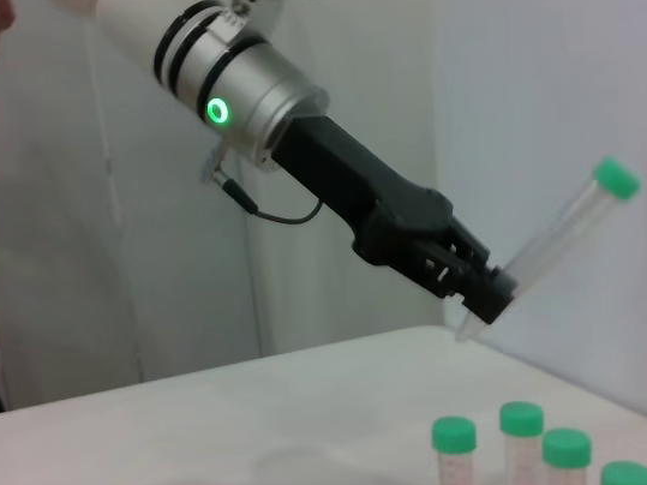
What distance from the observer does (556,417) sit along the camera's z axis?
2.078 ft

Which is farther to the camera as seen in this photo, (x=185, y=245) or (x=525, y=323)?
(x=185, y=245)

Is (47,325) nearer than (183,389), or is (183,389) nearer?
(183,389)

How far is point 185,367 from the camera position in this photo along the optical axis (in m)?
1.93

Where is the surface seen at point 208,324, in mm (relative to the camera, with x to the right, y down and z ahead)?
(-305, 218, 1919)

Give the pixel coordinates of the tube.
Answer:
[552, 244]

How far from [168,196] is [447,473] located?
5.054ft

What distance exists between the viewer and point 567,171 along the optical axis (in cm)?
65.8

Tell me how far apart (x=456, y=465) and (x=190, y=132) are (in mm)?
1549

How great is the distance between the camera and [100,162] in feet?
5.72

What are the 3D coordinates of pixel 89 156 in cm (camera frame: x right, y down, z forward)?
(-55.5, -20.3, 173.3)

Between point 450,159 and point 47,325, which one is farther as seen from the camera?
point 47,325

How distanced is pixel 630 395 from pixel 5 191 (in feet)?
4.85

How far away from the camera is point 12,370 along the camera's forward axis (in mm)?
1782

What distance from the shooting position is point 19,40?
1.64m

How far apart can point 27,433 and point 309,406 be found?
27.3 cm

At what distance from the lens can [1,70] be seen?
163.7 centimetres

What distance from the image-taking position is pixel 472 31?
29.77 inches
